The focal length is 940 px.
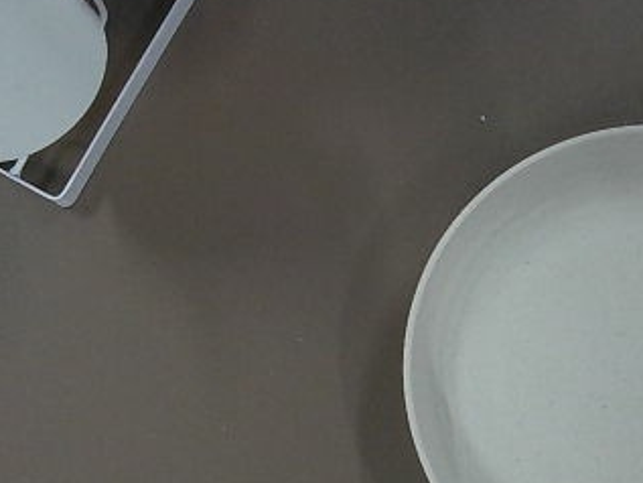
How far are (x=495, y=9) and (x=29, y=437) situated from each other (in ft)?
0.909

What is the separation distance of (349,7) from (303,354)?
0.157m

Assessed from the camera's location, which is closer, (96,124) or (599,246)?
(599,246)

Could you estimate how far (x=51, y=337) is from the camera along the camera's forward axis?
16.10 inches

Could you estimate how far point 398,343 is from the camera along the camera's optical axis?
0.399m

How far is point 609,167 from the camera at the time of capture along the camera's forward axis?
0.393m

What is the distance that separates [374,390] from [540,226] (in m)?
0.098

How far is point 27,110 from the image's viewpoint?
317mm

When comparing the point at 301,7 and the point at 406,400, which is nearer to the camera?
the point at 406,400

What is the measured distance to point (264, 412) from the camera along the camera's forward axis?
0.397 m

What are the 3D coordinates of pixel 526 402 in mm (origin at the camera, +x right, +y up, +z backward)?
(83, -66, -387)

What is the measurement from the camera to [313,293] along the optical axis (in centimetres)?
40.5

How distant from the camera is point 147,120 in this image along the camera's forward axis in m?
0.425

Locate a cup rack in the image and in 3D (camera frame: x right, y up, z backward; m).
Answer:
(65, 195), at (-0.113, 0.020, -0.416)

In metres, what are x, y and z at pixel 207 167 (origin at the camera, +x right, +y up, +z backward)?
(-0.051, 0.033, -0.419)

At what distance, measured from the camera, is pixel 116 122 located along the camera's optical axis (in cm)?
42.3

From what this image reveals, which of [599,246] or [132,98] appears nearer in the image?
[599,246]

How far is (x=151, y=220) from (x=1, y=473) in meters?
0.127
